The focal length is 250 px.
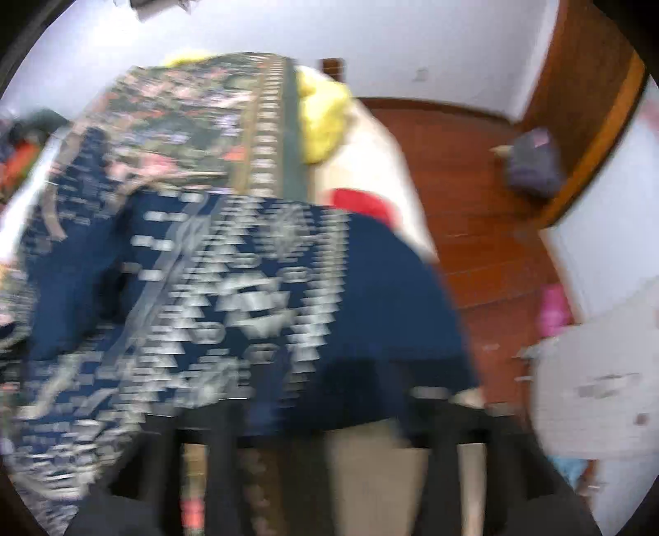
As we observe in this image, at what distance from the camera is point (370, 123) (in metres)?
0.346

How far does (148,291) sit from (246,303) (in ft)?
0.203

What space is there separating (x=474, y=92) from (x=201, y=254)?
6.142 ft

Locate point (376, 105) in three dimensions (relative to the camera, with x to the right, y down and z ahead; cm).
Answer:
(26.3, -102.3, 124.1)

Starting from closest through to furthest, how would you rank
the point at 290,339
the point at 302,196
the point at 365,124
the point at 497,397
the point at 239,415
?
the point at 239,415 → the point at 290,339 → the point at 302,196 → the point at 365,124 → the point at 497,397

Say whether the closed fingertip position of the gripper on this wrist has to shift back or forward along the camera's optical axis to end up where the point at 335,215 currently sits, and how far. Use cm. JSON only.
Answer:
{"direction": "forward", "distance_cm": 3.9}

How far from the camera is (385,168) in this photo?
0.301 metres

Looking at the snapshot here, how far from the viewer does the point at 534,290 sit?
73.4cm

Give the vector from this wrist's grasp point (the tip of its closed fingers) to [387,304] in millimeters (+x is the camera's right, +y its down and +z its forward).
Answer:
(29, -22, 6)

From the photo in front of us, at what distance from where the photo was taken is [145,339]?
104 mm

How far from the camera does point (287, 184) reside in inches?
7.65

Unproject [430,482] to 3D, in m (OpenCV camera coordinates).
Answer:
(0.022, 0.046, 0.040)

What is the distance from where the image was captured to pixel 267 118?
0.737ft

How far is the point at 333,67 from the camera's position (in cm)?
53.6

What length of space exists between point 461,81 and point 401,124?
0.589 m

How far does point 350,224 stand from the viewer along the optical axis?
16.7 cm

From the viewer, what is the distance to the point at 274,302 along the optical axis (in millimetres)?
121

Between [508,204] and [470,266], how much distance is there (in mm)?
454

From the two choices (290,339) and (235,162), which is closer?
(290,339)

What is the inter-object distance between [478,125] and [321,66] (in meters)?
1.260

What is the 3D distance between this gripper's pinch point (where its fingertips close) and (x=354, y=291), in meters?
0.032

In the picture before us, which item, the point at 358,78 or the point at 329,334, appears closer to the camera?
the point at 329,334

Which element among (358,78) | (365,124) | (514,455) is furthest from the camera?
(358,78)

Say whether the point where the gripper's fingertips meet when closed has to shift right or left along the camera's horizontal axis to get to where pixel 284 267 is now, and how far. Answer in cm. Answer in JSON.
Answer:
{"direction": "left", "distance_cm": 2.6}

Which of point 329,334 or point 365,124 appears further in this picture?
point 365,124

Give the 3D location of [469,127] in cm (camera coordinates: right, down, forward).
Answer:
(85.4, -93.6, 120.5)

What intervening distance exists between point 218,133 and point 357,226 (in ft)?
0.616
